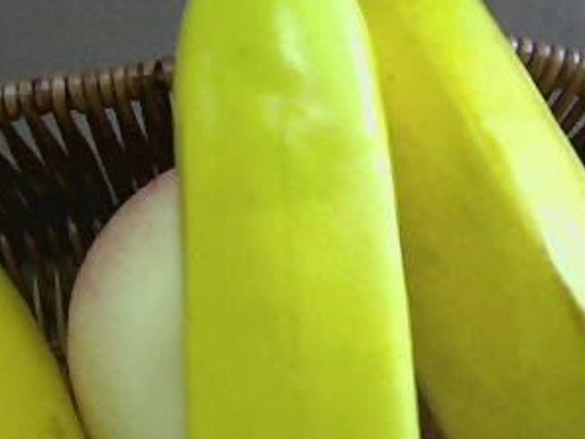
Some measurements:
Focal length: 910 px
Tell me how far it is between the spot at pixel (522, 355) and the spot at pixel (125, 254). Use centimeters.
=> About 7.5 cm, straight-line.
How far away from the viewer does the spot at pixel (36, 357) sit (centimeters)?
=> The spot at pixel (36, 357) sits about 17.7 cm away.
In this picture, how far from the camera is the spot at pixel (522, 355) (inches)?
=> Estimated at 5.7 in.
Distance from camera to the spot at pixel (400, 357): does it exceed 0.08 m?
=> Yes.
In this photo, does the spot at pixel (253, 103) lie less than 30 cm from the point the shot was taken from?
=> Yes.
